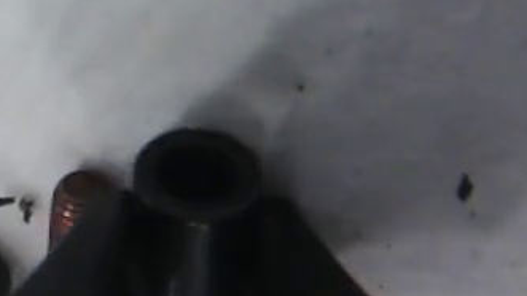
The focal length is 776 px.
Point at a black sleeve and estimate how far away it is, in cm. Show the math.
Position in the image: (190, 250)
Opposite edges: (133, 240), (241, 255)
Span in the image = √((241 − 133)² + (255 − 240)²) = 109 px
Actual span ≈ 1.5 cm
Depth = focal length × actual span / span in the image = 776 × 1.5 / 109 = 10.7 cm
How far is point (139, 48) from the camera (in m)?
0.108
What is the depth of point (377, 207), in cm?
10.9
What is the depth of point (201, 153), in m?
0.110
